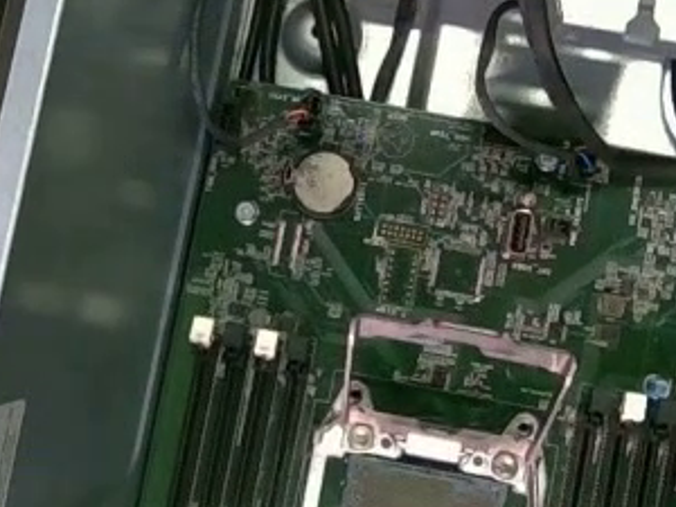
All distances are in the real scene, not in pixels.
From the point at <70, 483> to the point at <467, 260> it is 0.14 m.
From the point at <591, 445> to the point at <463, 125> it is 0.11 m.
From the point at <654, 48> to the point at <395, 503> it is 0.16 m.
